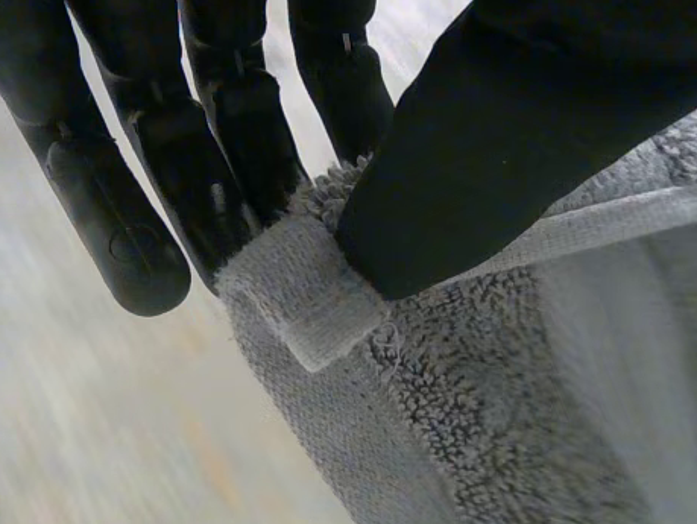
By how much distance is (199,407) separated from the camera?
56.8 cm

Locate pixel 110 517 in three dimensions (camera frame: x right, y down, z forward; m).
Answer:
(-0.219, 0.234, 0.516)

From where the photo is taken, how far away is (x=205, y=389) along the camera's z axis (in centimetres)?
57.8

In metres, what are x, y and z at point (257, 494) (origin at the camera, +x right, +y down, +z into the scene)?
(-0.083, 0.211, 0.524)

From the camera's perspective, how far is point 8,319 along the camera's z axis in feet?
2.046

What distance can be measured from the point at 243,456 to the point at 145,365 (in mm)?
144

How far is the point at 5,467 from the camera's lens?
1.781 feet

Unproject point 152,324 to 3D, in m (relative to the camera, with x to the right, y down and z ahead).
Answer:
(-0.208, 0.066, 0.616)

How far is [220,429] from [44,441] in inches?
6.97

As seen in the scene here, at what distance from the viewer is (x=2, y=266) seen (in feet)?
2.154

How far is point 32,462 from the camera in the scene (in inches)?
21.45

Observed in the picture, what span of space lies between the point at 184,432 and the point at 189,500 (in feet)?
0.213

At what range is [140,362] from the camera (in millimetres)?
594

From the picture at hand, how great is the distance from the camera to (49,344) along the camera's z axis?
1.995ft

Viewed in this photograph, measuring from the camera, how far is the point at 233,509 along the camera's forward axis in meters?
0.517
